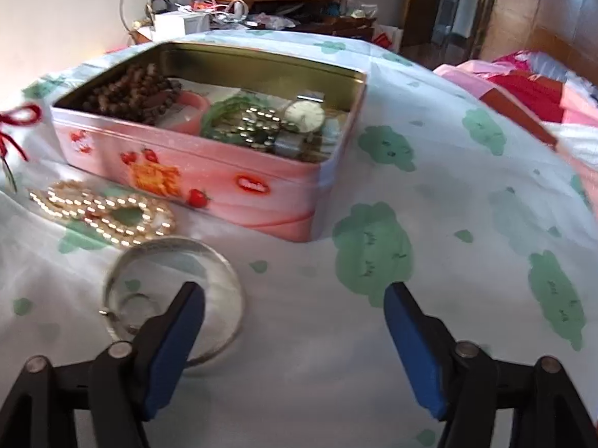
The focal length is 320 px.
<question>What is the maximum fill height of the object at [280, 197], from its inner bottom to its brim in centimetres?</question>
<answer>3.8</answer>
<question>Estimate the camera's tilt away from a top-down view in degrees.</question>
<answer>46</answer>
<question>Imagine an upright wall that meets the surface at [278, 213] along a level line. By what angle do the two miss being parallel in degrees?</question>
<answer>1</answer>
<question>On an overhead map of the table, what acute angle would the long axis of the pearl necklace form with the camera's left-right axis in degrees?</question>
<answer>9</answer>
